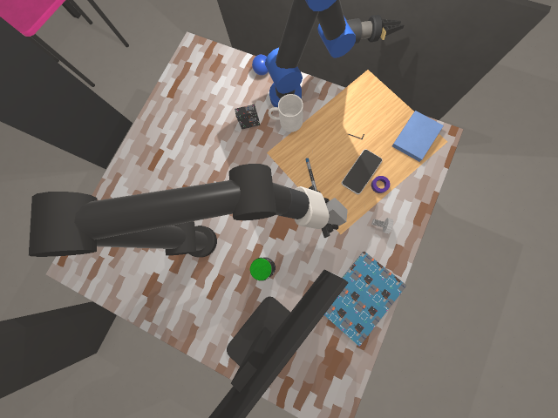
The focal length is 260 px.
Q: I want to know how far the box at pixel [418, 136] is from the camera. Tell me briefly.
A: Approximately 85.7 cm.
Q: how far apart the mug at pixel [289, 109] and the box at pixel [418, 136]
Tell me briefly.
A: Best guess: 44.1 cm.
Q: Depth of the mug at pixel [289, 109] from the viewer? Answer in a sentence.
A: It's roughly 91.3 cm from the lens.
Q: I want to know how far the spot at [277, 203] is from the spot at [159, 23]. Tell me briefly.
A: Around 214.3 cm.
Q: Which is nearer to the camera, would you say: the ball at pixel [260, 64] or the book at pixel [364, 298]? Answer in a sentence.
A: The book is closest.
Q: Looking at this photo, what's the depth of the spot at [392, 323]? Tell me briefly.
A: Around 140.2 cm.
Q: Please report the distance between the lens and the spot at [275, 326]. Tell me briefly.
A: 79.4 cm from the camera.
